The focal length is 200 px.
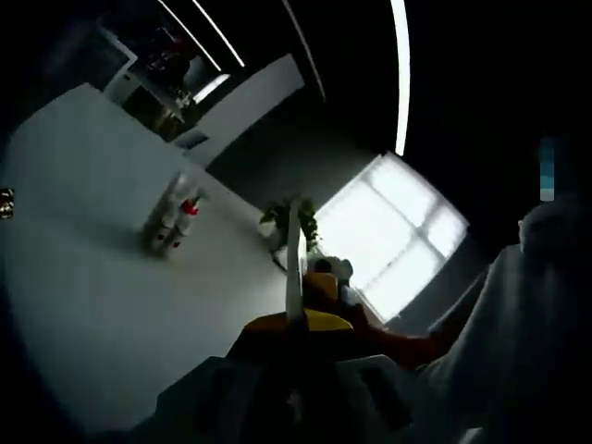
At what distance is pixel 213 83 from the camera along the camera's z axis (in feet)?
13.440

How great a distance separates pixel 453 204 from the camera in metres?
2.242

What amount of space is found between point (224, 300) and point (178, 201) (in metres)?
0.266

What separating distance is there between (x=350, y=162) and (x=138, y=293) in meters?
3.080

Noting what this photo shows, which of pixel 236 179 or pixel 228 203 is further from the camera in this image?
pixel 236 179

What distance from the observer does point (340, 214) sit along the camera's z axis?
2796mm

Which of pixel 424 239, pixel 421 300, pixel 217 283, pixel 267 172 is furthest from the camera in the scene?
pixel 267 172

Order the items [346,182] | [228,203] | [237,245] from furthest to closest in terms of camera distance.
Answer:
[346,182] → [228,203] → [237,245]

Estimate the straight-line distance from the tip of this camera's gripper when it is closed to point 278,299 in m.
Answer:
0.651

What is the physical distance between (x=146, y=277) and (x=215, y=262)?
10.65 inches

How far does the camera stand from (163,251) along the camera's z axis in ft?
1.130

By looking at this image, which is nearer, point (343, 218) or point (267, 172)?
point (343, 218)

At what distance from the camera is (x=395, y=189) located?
2632mm

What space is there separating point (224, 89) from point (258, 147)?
1326mm

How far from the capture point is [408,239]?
235.3 centimetres

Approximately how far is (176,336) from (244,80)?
3051 mm

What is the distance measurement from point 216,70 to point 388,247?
6.181 metres

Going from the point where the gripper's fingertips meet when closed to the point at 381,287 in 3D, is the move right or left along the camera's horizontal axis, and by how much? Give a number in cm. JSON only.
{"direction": "right", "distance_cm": 106.0}

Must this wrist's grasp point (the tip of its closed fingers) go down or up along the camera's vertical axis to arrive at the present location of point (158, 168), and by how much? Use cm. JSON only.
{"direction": "up", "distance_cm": 25.4}

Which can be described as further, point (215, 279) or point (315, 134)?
point (315, 134)

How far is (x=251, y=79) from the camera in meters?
2.227

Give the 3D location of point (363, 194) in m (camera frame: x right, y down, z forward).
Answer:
(0.950, -0.402, 2.776)

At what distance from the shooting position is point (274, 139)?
11.119 ft

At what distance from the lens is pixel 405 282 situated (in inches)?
86.19

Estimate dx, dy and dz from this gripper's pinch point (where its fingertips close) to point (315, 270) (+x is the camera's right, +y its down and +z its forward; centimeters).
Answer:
(2.6, 2.1, 15.7)

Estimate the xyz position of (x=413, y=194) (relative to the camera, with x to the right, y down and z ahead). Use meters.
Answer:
(1.657, -0.398, 2.513)

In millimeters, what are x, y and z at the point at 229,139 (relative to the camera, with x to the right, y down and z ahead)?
(-1101, -1308, 2777)
